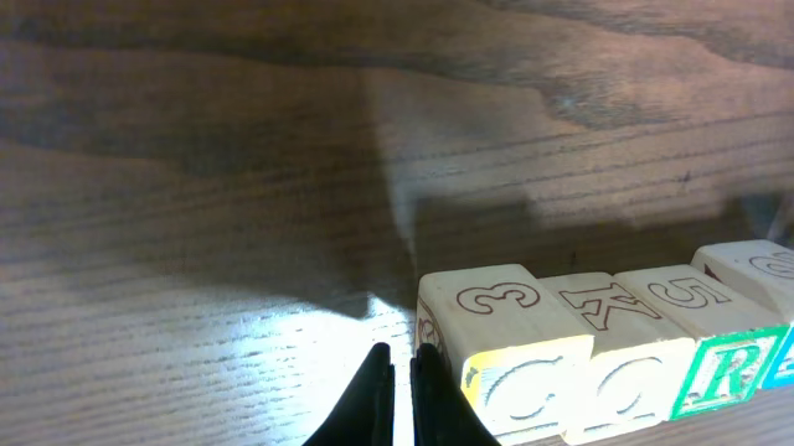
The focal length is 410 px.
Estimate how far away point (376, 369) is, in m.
0.08
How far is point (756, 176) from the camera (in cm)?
12.0
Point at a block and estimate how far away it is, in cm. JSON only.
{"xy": [514, 342], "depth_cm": 8.1}
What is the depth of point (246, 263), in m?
0.09
